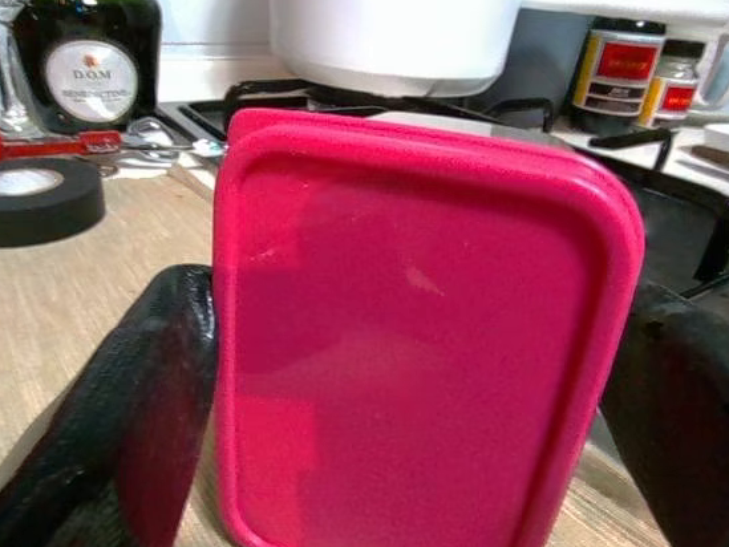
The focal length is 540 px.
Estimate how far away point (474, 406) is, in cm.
8.5
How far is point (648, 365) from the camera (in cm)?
7.4
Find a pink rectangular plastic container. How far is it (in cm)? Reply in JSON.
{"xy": [424, 287], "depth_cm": 8.0}
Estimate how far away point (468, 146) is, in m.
0.073
